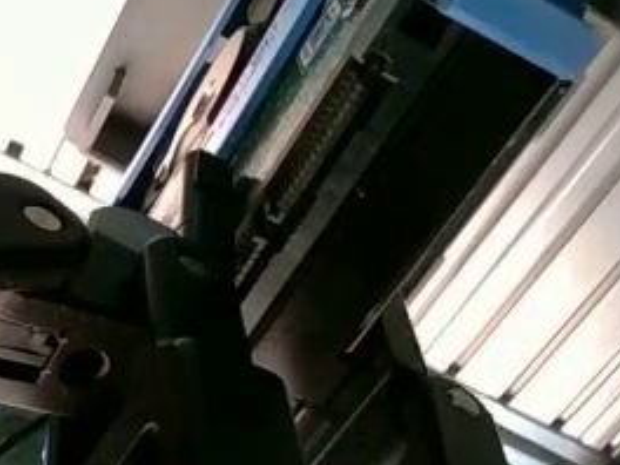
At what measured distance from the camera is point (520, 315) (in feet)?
1.78

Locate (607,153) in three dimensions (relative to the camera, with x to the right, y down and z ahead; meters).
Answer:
(0.151, -0.039, 0.504)

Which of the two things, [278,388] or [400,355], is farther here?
[400,355]

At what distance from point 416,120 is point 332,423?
4.5 centimetres

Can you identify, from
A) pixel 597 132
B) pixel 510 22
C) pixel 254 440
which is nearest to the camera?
pixel 254 440

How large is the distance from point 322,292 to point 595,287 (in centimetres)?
43.3

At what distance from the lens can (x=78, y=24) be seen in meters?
0.45

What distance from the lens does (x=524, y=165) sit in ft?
1.65

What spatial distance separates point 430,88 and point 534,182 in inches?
15.55

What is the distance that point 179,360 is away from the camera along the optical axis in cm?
9.5

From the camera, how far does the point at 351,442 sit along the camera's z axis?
0.13m

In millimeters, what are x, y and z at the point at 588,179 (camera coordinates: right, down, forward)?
(144, -26, 509)

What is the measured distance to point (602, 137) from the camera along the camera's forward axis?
0.50m

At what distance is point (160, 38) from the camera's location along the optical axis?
452mm

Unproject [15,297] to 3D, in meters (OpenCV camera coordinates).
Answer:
(-0.033, 0.007, 0.102)

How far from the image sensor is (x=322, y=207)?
0.13 m

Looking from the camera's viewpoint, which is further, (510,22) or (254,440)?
(510,22)

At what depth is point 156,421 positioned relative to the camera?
9.3 cm

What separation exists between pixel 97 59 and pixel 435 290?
0.22 metres

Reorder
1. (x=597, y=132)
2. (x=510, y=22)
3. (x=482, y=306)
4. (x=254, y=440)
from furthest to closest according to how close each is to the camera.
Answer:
(x=482, y=306) → (x=597, y=132) → (x=510, y=22) → (x=254, y=440)

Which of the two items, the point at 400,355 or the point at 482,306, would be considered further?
the point at 482,306

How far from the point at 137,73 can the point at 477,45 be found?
1.166 ft

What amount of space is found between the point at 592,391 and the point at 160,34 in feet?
1.07
